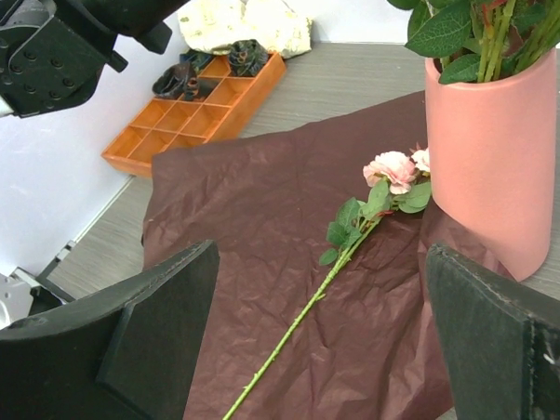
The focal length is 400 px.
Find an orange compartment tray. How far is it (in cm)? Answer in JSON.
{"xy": [187, 113], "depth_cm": 83.7}
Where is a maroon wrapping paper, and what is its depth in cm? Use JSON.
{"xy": [243, 198], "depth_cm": 66.9}
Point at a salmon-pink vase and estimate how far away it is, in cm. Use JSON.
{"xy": [495, 151], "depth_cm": 30.1}
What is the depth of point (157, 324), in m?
0.099
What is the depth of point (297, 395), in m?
0.438
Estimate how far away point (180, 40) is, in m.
0.932
